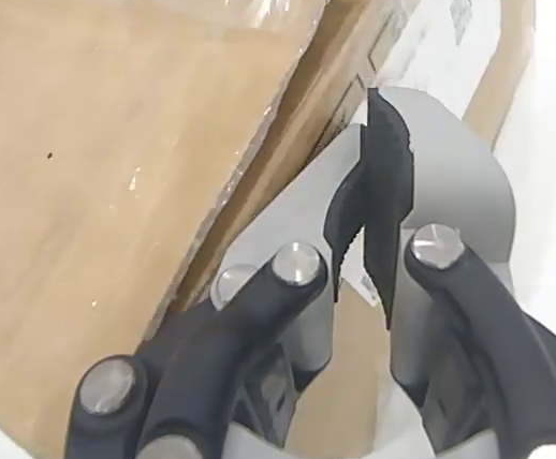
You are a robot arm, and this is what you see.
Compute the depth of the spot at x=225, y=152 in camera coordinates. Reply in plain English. The spot at x=225, y=152 is at a depth of 11.8 cm.
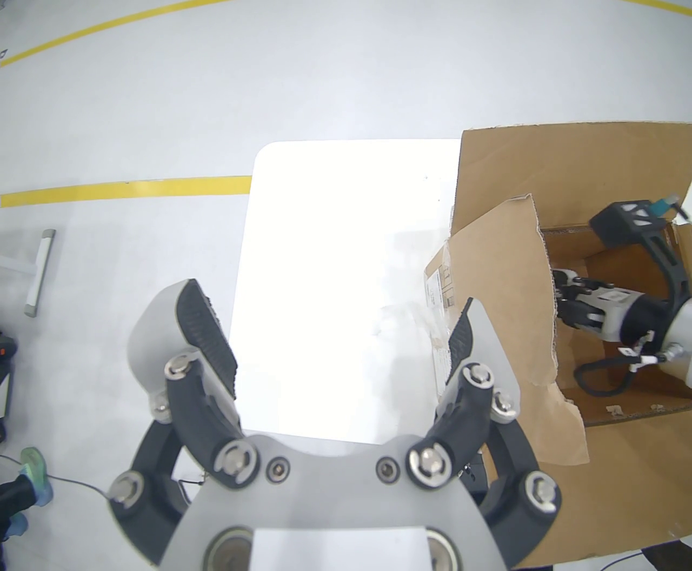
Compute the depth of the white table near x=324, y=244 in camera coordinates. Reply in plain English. The white table near x=324, y=244 is at a depth of 51.0 cm.
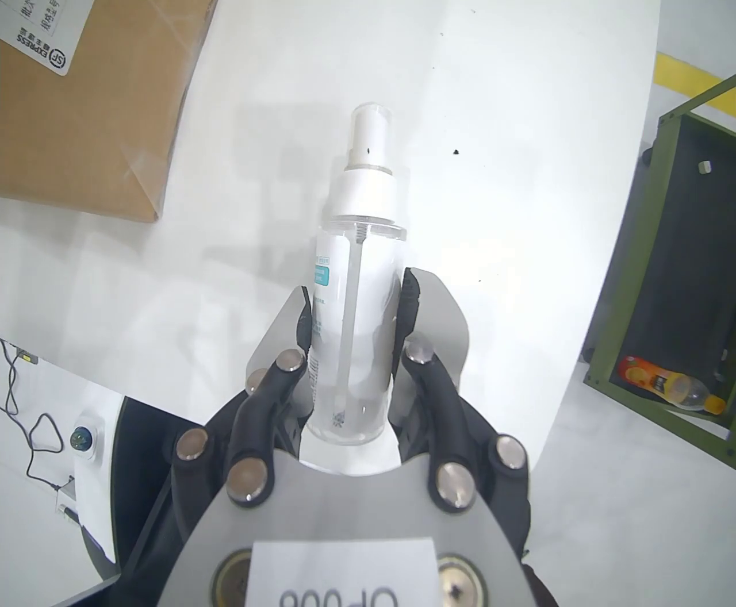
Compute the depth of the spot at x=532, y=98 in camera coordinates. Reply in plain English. The spot at x=532, y=98 is at a depth of 14.7 cm.
